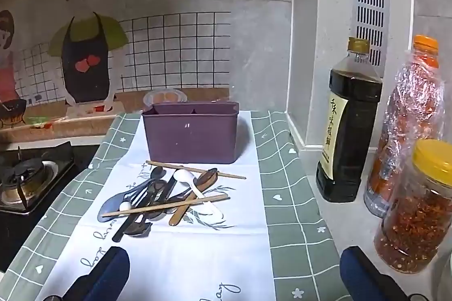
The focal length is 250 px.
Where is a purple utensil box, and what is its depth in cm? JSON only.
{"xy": [191, 131], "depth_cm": 46.1}
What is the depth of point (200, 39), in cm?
52.4
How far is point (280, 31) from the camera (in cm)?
51.1
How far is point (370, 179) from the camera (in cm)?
37.7
